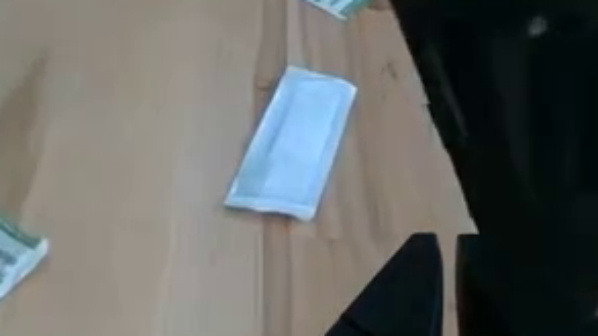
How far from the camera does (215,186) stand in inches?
10.41

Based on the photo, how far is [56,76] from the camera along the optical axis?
29.6 centimetres

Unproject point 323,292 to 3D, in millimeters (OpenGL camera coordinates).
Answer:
(9, -44, -237)

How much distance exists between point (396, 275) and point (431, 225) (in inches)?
7.11

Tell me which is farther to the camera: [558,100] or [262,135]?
[262,135]

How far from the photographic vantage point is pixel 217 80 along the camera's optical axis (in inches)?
12.02

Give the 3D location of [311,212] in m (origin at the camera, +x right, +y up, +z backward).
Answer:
(0.006, -0.017, -0.260)

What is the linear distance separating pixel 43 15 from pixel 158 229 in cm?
13.5

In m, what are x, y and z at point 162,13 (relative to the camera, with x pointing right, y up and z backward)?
(-0.065, 0.076, -0.334)

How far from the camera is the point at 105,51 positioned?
0.311 metres

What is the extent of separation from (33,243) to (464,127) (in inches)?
7.20

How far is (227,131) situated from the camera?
0.285 m

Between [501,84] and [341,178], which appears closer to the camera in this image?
[501,84]

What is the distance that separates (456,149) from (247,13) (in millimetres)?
257

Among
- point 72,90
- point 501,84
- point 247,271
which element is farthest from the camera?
point 72,90

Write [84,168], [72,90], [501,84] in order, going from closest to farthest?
1. [501,84]
2. [84,168]
3. [72,90]

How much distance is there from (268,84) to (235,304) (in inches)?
4.51

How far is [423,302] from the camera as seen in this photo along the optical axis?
3.07 inches

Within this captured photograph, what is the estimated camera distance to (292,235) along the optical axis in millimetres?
253

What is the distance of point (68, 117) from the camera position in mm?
281

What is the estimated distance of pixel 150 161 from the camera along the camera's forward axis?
10.63 inches
